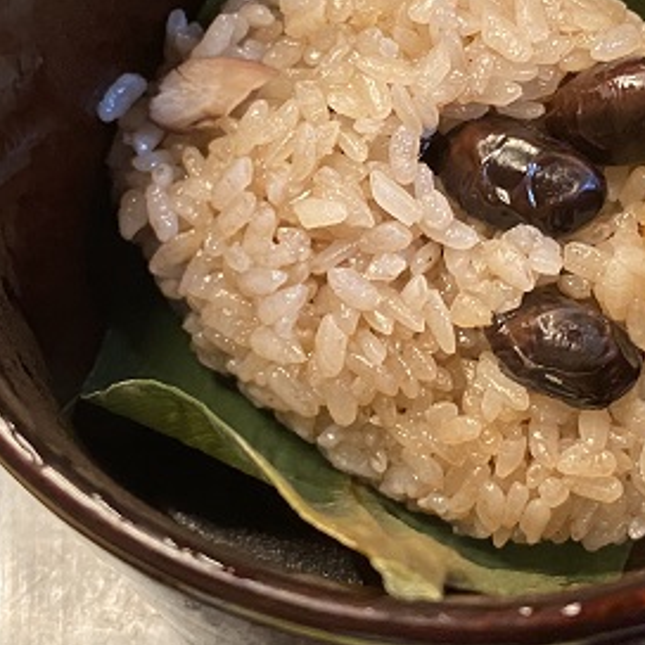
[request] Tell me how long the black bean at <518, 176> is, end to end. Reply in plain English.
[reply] It comes to about 1.9 cm.
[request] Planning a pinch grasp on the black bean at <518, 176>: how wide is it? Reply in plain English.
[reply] Somewhere near 1.1 cm.
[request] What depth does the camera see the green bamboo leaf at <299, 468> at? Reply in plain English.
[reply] It's about 22.4 cm away.
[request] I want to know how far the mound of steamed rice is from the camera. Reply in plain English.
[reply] Estimated at 22.4 cm.
